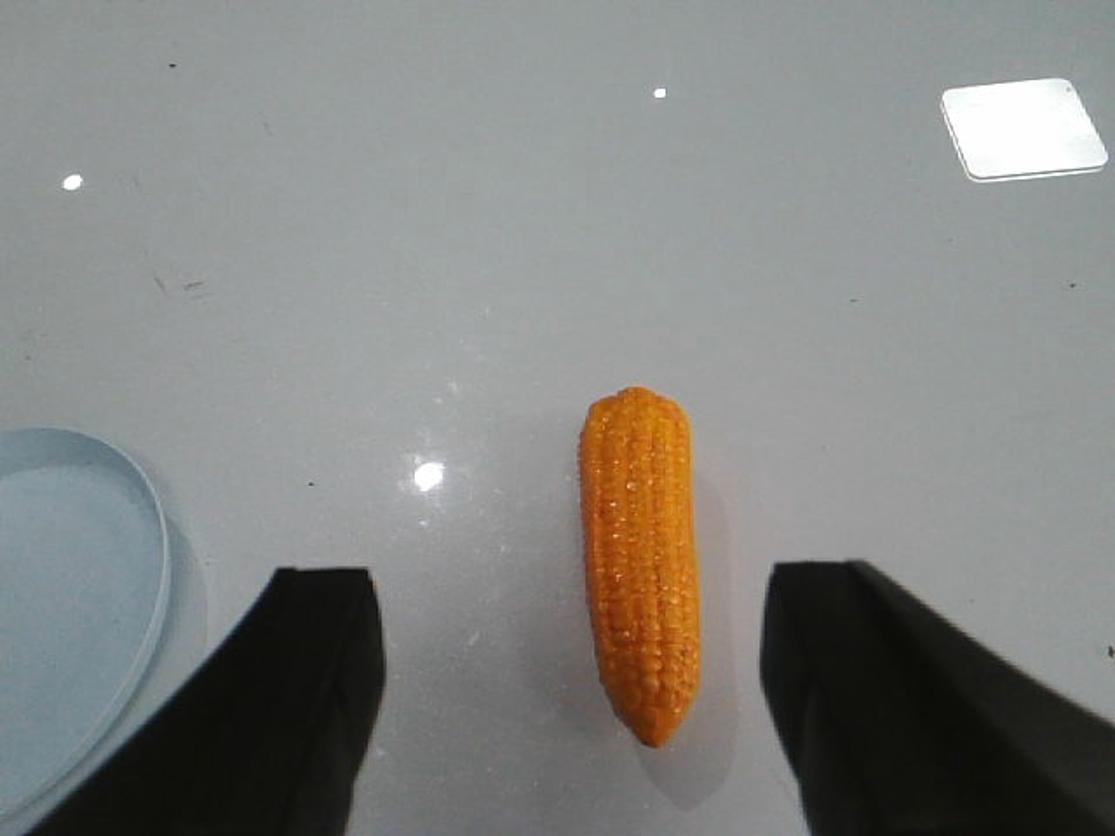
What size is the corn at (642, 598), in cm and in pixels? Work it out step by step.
Real span ≈ 13.6 cm
Edge pixels: (630, 389), (652, 745)
Span in pixels = √((652 - 630)² + (745 - 389)²) = 357 px
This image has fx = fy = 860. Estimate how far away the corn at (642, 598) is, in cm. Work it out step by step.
Depth = focal length · real span / span in pixels = 860 · 13.6 / 357 = 32.8 cm
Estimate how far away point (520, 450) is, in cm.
39.5
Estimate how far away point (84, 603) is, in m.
0.377
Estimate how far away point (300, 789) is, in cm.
7.7
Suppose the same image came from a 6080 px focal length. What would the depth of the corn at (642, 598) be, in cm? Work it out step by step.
Depth = focal length · real span / span in pixels = 6080 · 13.6 / 357 = 231.6 cm
